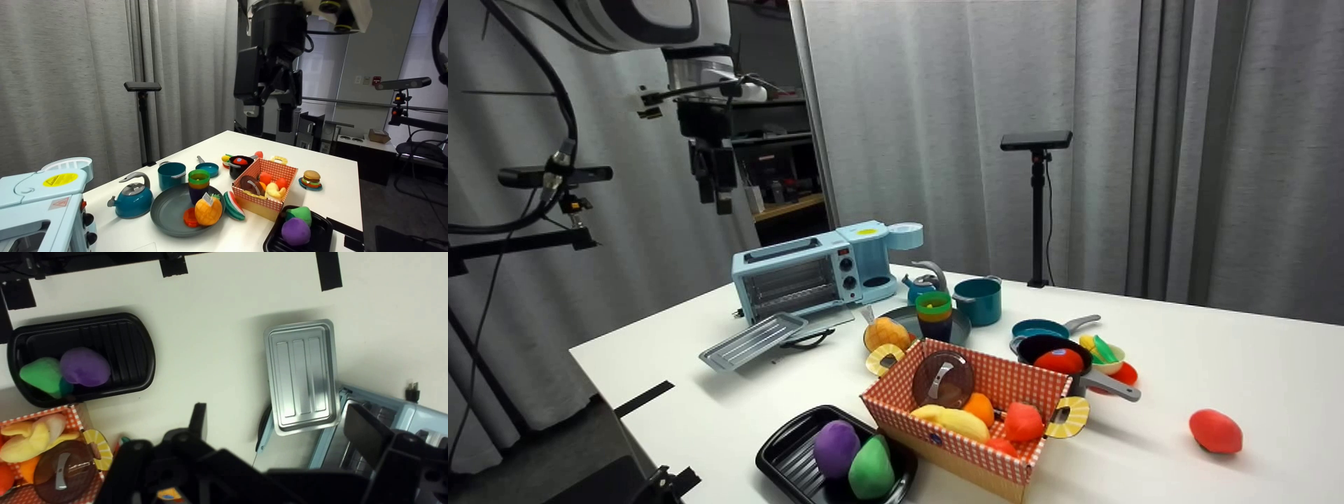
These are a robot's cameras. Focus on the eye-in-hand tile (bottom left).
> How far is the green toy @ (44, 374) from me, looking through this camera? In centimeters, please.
45.1 cm.
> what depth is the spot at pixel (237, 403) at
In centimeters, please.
57.0 cm.
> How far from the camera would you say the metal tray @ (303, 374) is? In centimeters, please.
53.4 cm.
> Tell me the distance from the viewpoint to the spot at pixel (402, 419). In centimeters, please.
40.9 cm.
